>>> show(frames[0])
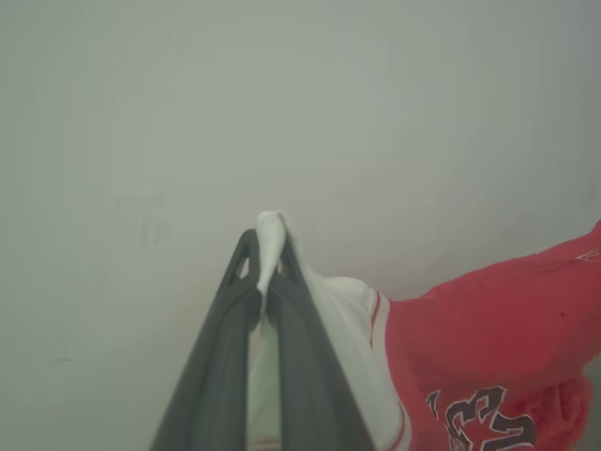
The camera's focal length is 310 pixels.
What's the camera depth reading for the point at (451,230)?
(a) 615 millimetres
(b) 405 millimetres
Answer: (b) 405 millimetres
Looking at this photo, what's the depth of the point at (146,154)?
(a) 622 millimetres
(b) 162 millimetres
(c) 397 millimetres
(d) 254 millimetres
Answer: (d) 254 millimetres
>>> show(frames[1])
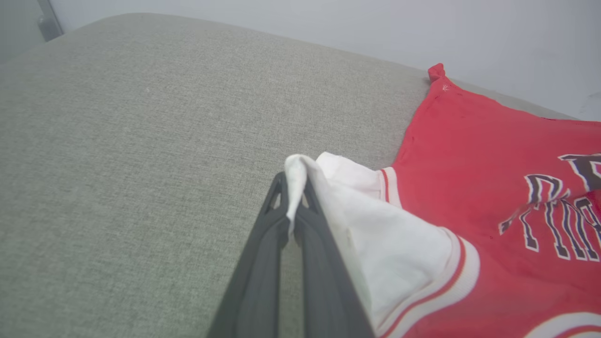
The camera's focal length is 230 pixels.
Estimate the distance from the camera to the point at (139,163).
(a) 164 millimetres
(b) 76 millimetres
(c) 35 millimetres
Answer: (a) 164 millimetres
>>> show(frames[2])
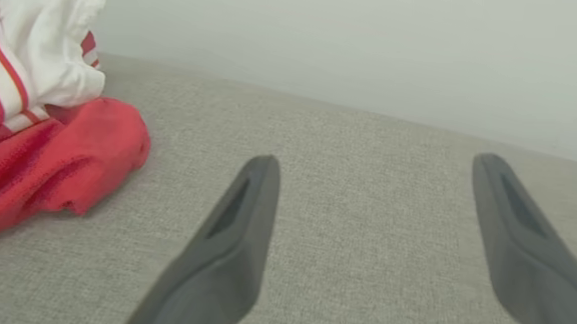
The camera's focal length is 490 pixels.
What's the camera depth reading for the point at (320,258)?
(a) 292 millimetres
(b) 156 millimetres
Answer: (a) 292 millimetres
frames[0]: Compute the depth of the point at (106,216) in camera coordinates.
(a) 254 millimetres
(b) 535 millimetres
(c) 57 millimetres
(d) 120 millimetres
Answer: (a) 254 millimetres
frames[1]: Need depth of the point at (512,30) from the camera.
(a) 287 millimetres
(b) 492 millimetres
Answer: (b) 492 millimetres
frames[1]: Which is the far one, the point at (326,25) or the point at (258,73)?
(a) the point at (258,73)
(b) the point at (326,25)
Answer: (b) the point at (326,25)
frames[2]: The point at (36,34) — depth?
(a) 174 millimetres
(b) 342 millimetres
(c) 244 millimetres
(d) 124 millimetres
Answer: (b) 342 millimetres
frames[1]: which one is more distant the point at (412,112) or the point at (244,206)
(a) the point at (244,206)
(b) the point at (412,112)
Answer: (b) the point at (412,112)
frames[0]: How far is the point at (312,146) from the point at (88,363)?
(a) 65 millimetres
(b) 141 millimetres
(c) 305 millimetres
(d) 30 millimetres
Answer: (c) 305 millimetres
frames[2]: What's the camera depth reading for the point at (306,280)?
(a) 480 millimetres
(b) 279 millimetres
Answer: (b) 279 millimetres
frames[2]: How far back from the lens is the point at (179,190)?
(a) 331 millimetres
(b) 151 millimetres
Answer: (a) 331 millimetres
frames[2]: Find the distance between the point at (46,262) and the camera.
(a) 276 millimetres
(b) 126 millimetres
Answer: (a) 276 millimetres
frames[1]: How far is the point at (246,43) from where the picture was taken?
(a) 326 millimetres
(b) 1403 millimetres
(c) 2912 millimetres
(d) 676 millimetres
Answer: (a) 326 millimetres
